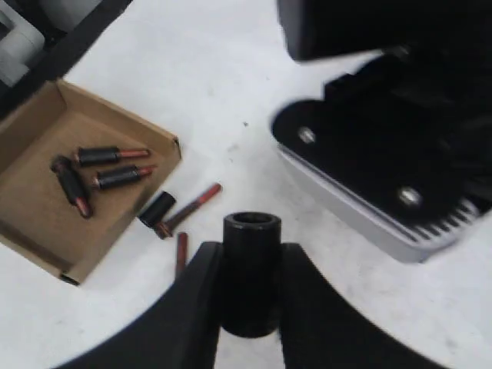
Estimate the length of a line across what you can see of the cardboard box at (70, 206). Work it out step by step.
Actual size: about 15.8 cm
Opposite edges: (41, 267), (118, 107)
Size in the image = sqrt((118 - 41)^2 + (267 - 107)^2) = 178 px
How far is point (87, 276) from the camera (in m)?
0.333
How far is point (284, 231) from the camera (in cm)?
35.3
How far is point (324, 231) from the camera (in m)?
0.353
